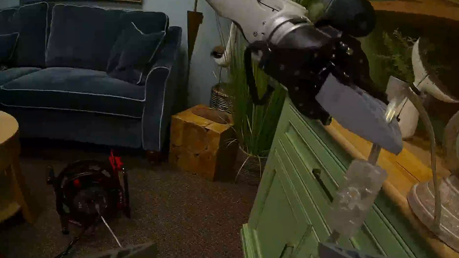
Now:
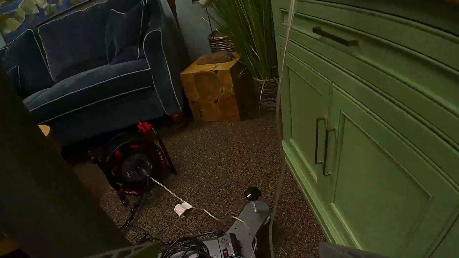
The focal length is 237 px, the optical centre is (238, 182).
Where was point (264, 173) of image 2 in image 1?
[217, 250]
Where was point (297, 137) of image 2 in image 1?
[260, 236]
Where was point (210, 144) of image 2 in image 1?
[175, 197]
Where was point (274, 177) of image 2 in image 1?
out of view
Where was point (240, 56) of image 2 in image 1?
[235, 123]
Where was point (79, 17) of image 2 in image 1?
[98, 14]
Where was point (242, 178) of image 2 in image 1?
[195, 248]
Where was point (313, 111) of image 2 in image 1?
[285, 229]
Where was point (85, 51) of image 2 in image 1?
[89, 50]
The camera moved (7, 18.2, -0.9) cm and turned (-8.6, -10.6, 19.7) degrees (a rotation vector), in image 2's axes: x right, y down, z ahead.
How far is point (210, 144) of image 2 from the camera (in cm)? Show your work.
Same point in image 1: (175, 197)
Lens distortion: small
Without the rotation = (175, 197) rotated by (8.6, 10.6, -19.7) degrees = (222, 174)
Disparity in y = 174 - 144 = 30 px
Pixels from centre = 174 - 182 = -8 px
Depth = (focal length * move down - pixels from centre * move ahead) / disparity = (237 * 18.2 - (-8) * (-0.9)) / 30 = (4313.4 - 7.2) / 30 = 4306.2 / 30 = 143.5 cm
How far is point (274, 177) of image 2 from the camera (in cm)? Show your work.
Same point in image 1: out of view, so can't triangulate
Estimated depth: about 113.8 cm
